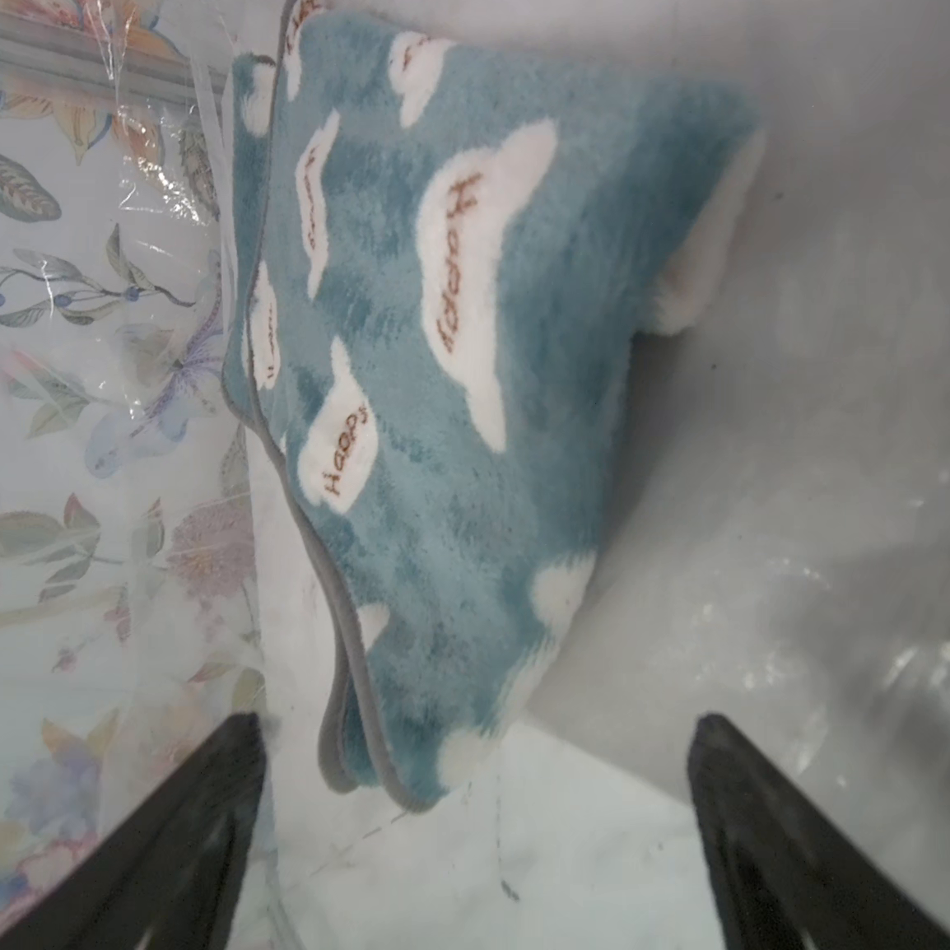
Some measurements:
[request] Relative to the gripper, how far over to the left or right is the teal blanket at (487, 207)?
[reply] Looks like 0.2 cm to the right.
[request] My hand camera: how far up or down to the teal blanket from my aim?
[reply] 7.5 cm up in the tool frame.
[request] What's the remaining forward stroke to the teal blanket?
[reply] Around 7.1 cm to go.
